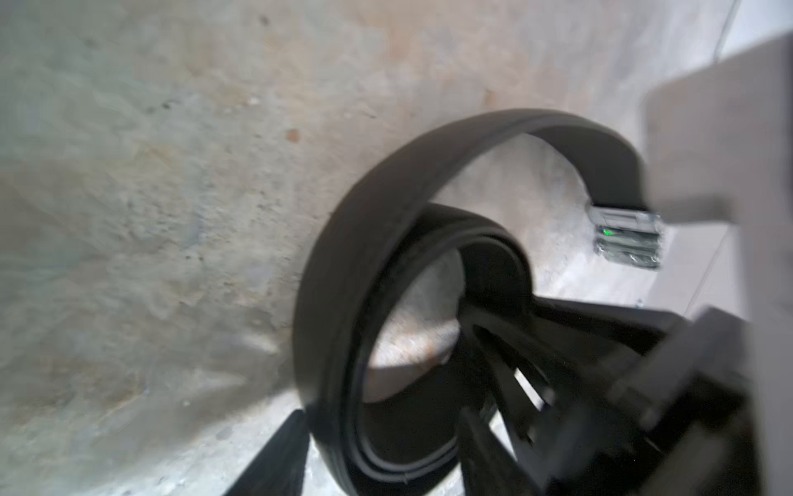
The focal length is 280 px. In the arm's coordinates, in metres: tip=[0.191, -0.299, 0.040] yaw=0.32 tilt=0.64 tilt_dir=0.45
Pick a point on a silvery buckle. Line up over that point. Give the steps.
Silvery buckle: pixel (627, 237)
Where the gripper would land: (350, 367)
Gap right in the picture ≈ 0.208 m
Gap up in the picture ≈ 0.020 m
Picture right, in the arm's axes = (cos(yaw), sin(yaw)) = (cos(0.32), sin(0.32)) = (0.949, 0.315)
Picture up, in the arm's axes = (-sin(yaw), cos(yaw)) = (-0.315, 0.949)
Move = gap right × picture right + gap up × picture up = 0.208 × (0.949, 0.315) + 0.020 × (-0.315, 0.949) = (0.191, 0.084) m
Target = tip + move = (0.191, -0.299) + (0.191, 0.084) = (0.382, -0.215) m
Distance to move = √(0.191² + 0.084²) = 0.209 m
Lined up to begin with (within 0.02 m)? 0.209 ≥ 0.02, so no
